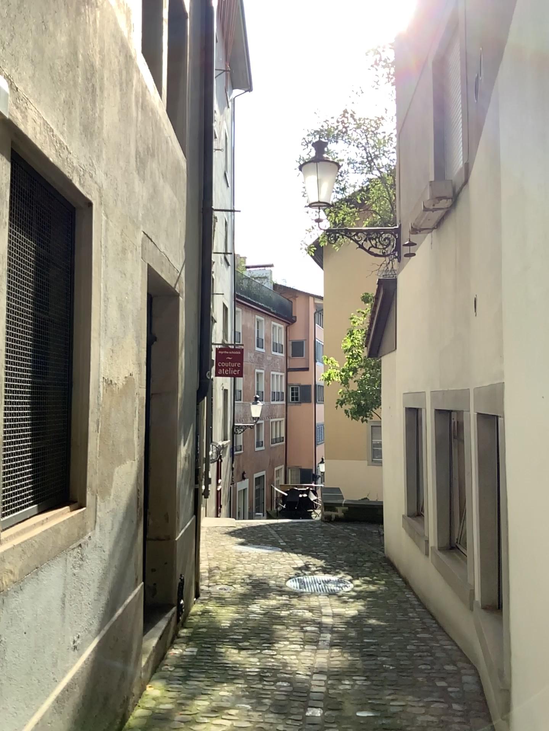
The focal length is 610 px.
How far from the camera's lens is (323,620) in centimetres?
487

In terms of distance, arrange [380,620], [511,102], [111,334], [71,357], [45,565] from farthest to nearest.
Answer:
[380,620], [111,334], [71,357], [511,102], [45,565]

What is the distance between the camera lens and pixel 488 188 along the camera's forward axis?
316cm

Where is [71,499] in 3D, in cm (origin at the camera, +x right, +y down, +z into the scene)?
(-84, 56, 251)

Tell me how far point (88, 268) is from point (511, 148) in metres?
1.79

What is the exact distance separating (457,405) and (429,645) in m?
1.71

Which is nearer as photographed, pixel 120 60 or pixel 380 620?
pixel 120 60

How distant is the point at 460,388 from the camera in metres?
4.08

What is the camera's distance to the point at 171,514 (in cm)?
468

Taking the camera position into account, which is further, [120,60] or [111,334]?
[120,60]

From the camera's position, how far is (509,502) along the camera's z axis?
228 centimetres

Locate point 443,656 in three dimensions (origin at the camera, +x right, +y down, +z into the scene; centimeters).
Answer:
(112, 197, 409)

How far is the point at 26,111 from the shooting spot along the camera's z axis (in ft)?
6.41

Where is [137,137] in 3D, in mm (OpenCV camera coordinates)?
(-805, -1319, 3551)

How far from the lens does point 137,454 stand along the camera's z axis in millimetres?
3373

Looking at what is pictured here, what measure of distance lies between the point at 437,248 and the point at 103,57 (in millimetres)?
3031

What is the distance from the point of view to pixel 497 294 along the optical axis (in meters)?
2.83

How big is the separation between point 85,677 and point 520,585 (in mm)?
1784

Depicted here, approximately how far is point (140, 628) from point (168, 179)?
3.00 m

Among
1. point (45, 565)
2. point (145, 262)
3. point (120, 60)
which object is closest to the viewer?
point (45, 565)

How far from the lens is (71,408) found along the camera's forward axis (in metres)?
2.53

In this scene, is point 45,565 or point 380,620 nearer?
point 45,565

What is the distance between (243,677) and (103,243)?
8.92ft
